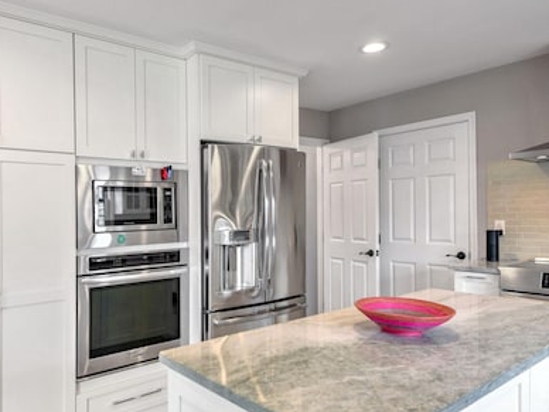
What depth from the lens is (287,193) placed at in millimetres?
3124

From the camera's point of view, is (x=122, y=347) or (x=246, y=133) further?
(x=246, y=133)

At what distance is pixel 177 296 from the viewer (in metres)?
2.69

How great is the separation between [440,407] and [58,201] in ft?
6.80

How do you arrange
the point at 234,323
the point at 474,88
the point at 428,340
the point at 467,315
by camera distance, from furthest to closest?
the point at 474,88
the point at 234,323
the point at 467,315
the point at 428,340

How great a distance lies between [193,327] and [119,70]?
1.69 metres

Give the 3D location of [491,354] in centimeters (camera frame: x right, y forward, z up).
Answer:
(59, 124, -41)

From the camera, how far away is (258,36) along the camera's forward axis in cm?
275

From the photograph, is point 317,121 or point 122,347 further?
point 317,121

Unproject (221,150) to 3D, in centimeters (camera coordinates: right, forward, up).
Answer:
(-36, 276, 35)

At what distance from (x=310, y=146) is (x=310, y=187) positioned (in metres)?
0.47

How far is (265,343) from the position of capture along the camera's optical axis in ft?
4.26

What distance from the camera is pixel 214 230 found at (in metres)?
2.73

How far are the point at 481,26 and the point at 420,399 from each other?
2.60 meters

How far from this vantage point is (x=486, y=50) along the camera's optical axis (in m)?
3.26

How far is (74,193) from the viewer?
2.27m

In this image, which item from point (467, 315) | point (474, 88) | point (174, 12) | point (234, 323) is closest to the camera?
point (467, 315)

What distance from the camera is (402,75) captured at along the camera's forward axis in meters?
3.72

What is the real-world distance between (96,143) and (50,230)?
1.89 feet

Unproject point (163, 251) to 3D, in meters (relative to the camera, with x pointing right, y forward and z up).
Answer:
(-0.72, 2.62, -0.29)

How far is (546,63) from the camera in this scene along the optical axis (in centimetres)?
339

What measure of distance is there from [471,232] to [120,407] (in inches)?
117

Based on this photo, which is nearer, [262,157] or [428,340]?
[428,340]
